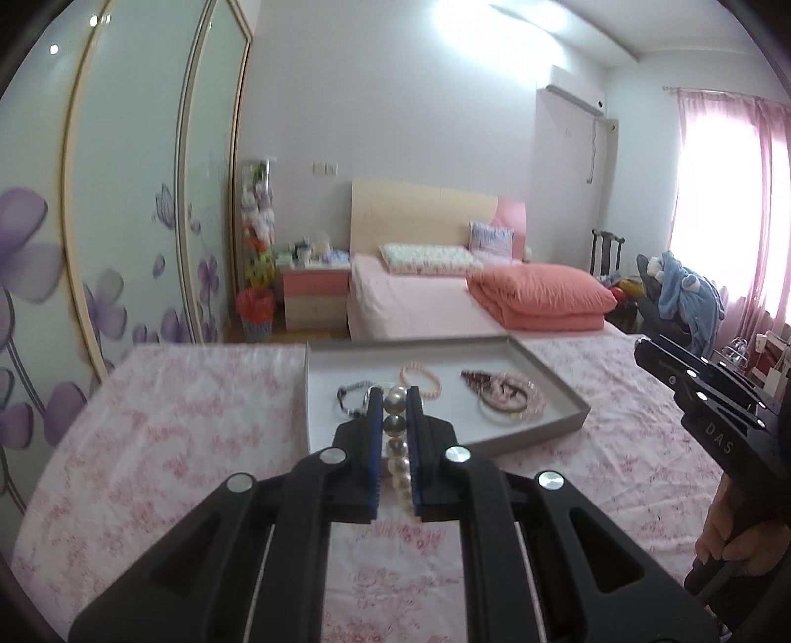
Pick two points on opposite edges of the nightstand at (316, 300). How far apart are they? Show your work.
True size ≈ 44.2 cm
Endpoints: (315, 263), (317, 329)
Size in pixels = √((317 - 315)² + (329 - 263)²) = 66 px
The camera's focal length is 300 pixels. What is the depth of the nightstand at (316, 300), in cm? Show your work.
Distance = focal length · true size / size in pixels = 300 · 44.2 / 66 = 200.9 cm
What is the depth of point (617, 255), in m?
2.260
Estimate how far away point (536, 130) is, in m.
2.080
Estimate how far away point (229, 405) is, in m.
0.309
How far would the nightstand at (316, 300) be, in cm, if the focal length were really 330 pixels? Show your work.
Distance = focal length · true size / size in pixels = 330 · 44.2 / 66 = 221.0 cm
